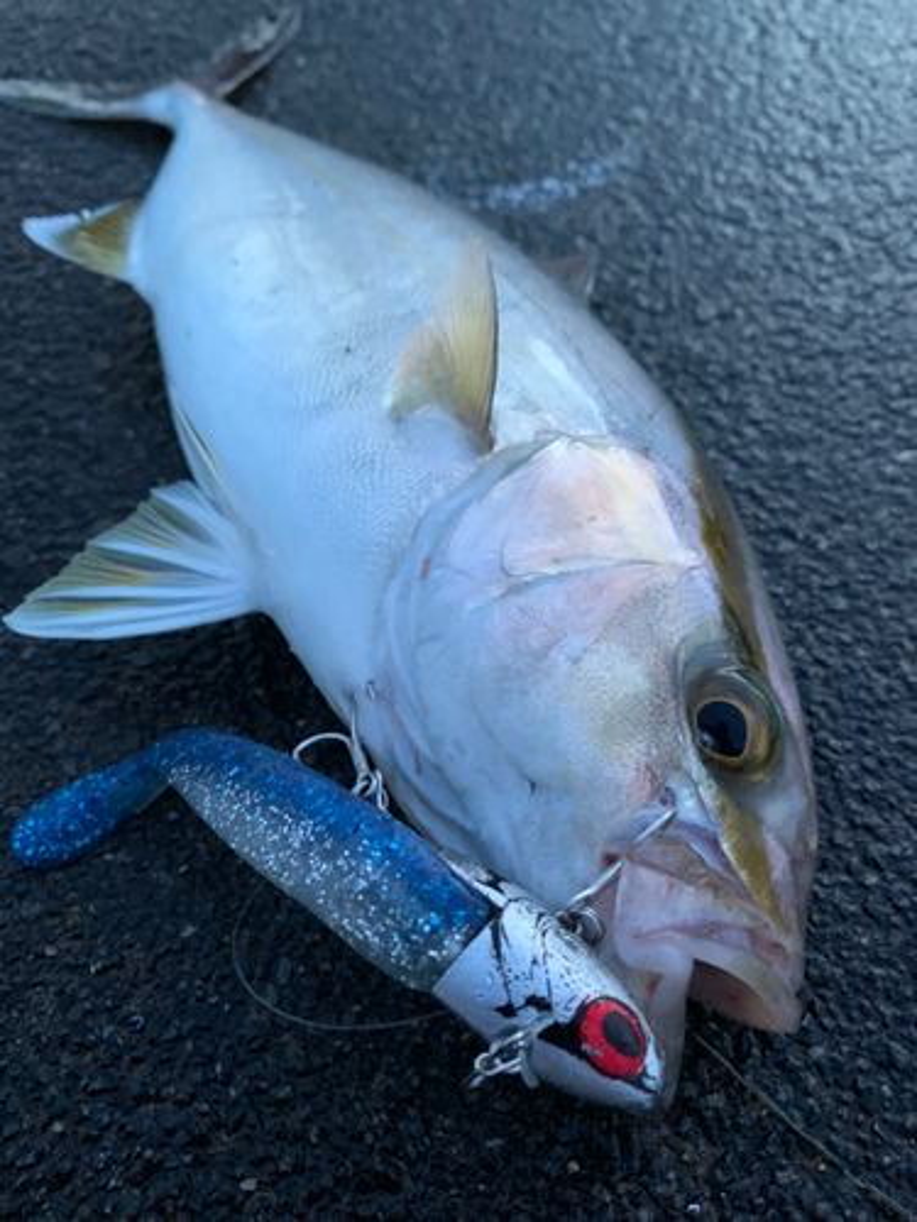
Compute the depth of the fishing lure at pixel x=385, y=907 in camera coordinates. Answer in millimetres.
288mm.

